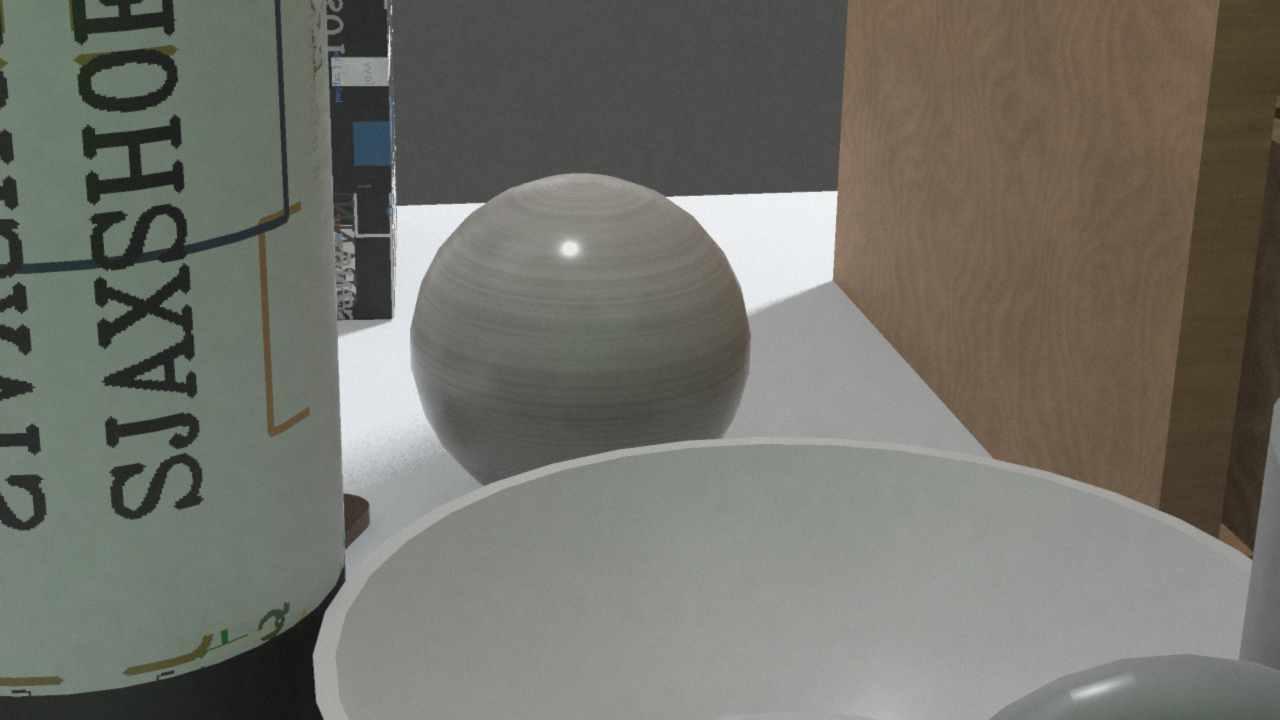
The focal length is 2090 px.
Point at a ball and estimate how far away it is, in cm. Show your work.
Pixel: (577, 328)
Edge pixels: (410, 352), (740, 286)
Apparent span = √((740 - 410)² + (352 - 286)²) = 337 px
True span ≈ 6.4 cm
Depth = focal length · true span / apparent span = 2090 · 6.4 / 337 = 39.7 cm
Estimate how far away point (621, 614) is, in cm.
34.1
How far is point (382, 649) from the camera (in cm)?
30.1
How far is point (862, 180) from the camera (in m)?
0.524
